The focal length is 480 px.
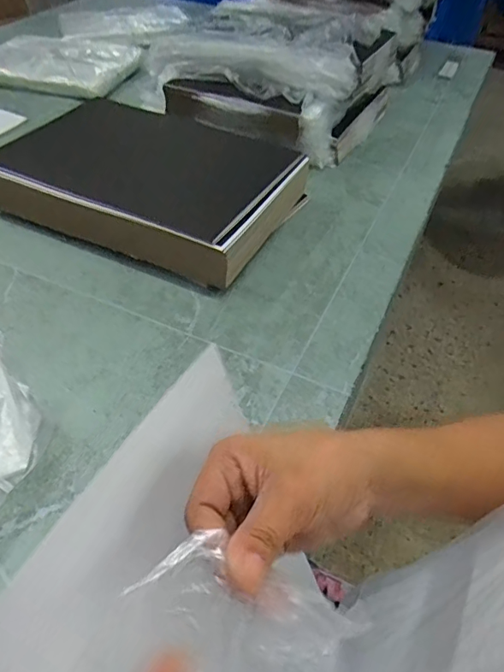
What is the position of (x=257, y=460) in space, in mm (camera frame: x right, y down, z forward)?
(3, 61, 234)

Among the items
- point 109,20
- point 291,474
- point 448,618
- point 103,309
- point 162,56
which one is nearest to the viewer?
point 291,474

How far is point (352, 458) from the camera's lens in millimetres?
246

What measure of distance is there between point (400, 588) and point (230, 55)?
2.685ft

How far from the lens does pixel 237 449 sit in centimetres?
23.8

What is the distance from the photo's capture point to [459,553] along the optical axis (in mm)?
291

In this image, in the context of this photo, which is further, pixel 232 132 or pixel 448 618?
pixel 232 132

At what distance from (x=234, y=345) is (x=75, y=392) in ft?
0.560

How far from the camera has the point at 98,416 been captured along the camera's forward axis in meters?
0.460

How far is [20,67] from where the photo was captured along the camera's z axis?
102.8cm

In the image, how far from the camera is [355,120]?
0.816 m

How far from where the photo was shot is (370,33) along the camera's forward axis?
810mm

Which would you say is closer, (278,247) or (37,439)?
(37,439)

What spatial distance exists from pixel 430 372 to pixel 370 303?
1194 mm

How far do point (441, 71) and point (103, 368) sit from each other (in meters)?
1.035

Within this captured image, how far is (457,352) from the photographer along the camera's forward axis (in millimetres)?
1745

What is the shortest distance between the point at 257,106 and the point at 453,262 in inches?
60.56

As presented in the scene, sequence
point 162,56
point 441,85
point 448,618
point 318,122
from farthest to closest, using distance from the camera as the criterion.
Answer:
point 441,85
point 162,56
point 318,122
point 448,618

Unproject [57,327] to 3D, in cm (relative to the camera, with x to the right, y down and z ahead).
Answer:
(-21.7, -0.9, 53.5)

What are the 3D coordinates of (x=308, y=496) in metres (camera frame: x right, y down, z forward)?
(0.026, 0.074, 0.222)

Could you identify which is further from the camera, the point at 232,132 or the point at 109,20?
the point at 109,20

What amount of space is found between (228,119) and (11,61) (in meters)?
0.598

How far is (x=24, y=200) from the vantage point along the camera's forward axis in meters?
0.645
